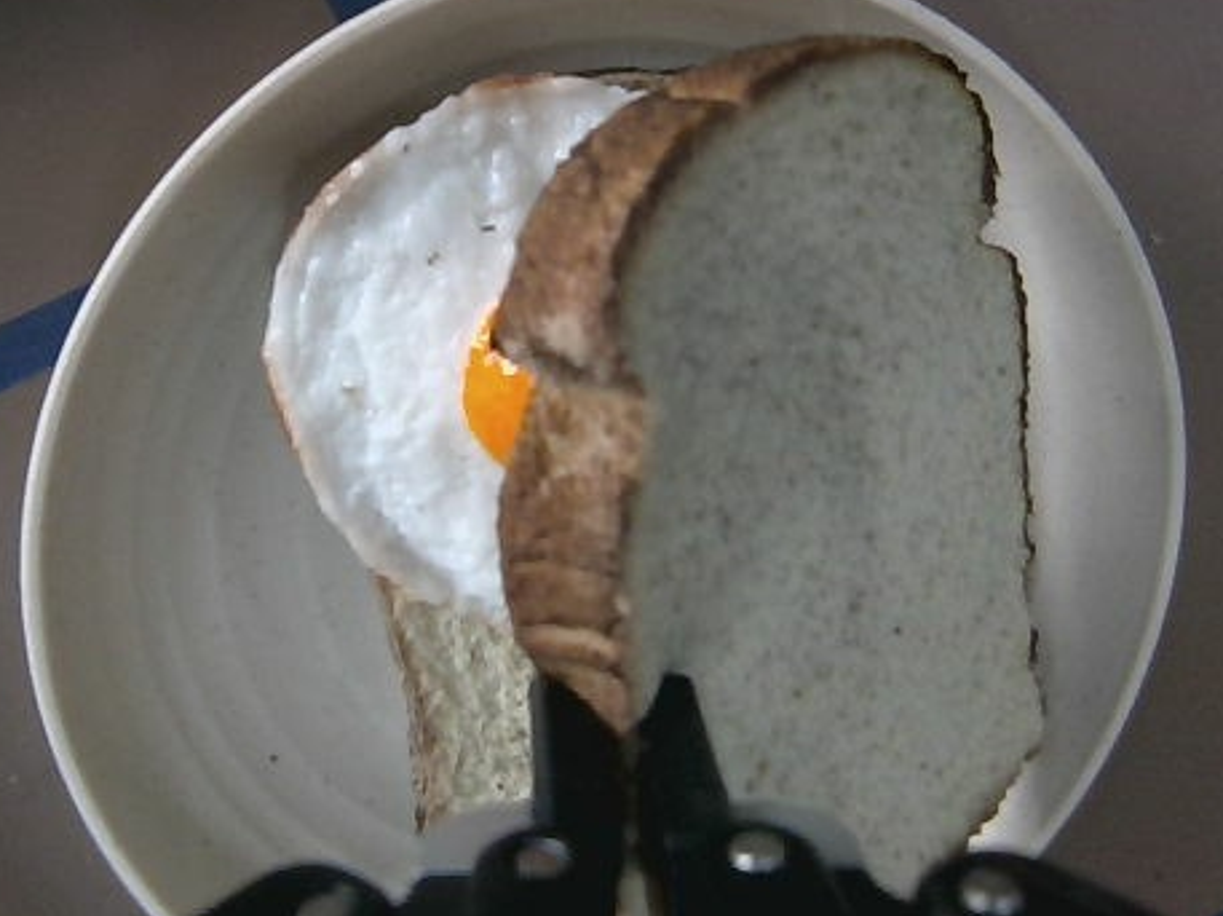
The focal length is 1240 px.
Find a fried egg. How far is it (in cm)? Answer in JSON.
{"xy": [397, 397], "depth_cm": 19.1}
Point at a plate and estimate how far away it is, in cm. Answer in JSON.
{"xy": [212, 670], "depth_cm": 21.2}
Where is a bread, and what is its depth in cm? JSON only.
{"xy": [766, 502], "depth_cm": 15.5}
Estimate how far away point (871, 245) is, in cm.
16.0
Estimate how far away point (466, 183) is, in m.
0.190
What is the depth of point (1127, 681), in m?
0.229
